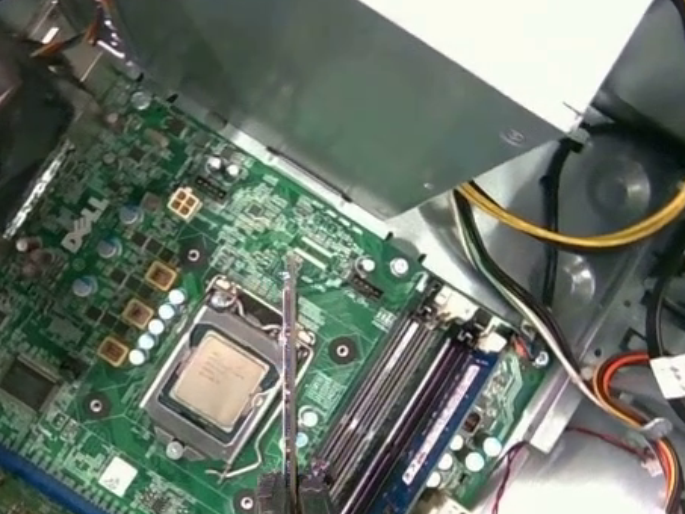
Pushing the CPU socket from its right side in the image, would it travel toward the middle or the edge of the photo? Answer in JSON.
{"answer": "the edge"}
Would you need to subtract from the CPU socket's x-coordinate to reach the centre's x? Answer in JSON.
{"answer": "no"}
